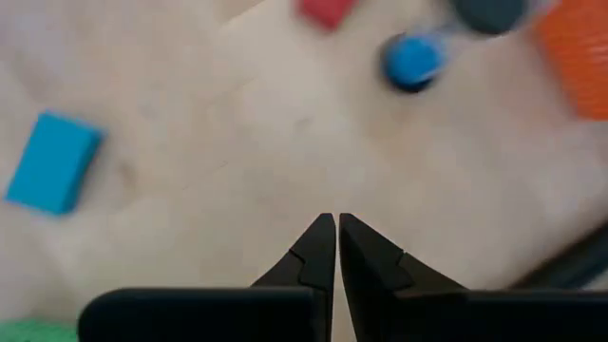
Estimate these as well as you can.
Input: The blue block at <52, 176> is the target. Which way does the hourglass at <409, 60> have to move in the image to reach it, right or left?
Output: Left.
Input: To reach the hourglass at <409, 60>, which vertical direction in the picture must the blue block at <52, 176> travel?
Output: Up.
